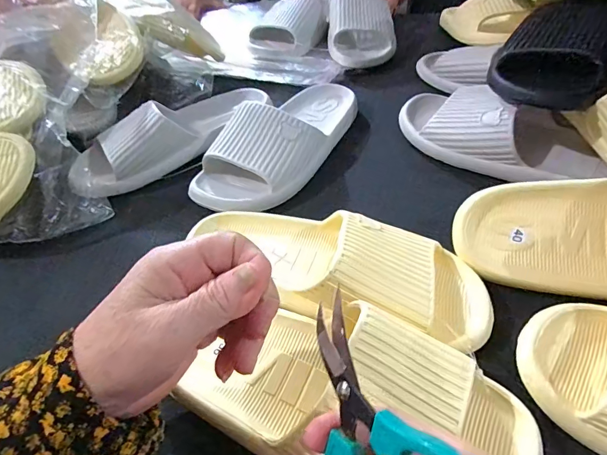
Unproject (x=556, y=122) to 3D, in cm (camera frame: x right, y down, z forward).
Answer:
(27.8, -11.5, 44.4)

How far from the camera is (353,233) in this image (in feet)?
0.981

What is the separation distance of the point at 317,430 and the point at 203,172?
12.65 inches

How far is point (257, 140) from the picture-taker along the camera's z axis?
0.434 meters

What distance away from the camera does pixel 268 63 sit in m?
0.631

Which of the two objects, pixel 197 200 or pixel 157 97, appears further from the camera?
pixel 157 97

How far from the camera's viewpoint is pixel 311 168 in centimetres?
44.5

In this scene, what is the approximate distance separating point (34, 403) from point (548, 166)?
0.457 m

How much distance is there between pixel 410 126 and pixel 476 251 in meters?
0.211

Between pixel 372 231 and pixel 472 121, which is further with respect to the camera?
pixel 472 121

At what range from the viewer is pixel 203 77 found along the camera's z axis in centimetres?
61.4

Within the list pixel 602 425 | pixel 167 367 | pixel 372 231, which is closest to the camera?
pixel 167 367

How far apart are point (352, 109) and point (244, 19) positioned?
1.608 feet

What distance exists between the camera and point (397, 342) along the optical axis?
0.785 feet

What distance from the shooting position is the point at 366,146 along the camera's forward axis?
19.09 inches

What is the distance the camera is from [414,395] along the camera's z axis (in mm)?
227

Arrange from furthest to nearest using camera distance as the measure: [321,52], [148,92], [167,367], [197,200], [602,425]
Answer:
1. [321,52]
2. [148,92]
3. [197,200]
4. [602,425]
5. [167,367]

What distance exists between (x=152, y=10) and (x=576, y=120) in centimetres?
53.2

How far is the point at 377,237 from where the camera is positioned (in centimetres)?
30.9

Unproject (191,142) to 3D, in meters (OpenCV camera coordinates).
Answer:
(-0.134, -0.102, 0.482)

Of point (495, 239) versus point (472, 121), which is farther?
point (472, 121)

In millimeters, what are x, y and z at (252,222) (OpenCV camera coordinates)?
(-49, -5, 384)

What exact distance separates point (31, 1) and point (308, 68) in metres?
0.357
